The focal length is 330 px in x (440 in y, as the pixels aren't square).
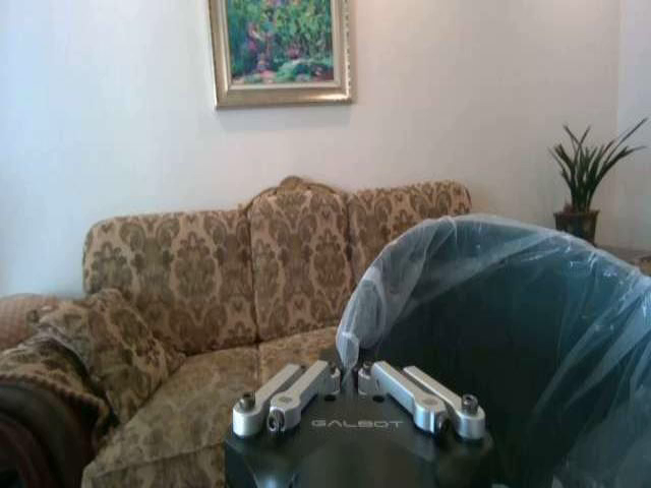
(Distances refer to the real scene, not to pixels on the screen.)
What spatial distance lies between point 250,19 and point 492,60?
161.9 centimetres

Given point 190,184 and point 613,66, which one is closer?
point 190,184

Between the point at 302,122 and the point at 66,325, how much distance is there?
53.96 inches

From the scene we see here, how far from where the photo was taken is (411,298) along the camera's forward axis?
0.848 ft

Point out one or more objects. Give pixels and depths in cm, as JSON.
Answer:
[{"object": "framed painting", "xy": [280, 50], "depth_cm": 190.4}]

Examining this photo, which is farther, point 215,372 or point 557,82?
point 557,82

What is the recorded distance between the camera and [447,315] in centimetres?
26.6

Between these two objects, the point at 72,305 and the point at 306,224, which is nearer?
the point at 72,305

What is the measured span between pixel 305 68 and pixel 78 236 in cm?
140.9

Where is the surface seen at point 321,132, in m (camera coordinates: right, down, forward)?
(-0.038, -0.519, 2.014)

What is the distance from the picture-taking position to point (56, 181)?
168.8 cm

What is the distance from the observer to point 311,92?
197.4 cm

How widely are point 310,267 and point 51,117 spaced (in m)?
1.427

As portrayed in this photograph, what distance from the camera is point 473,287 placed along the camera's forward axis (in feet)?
0.869

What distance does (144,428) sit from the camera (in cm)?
104.3

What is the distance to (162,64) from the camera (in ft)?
5.805

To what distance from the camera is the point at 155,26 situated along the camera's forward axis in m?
1.746

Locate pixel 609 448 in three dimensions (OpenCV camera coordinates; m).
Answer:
(0.195, 0.105, 0.226)
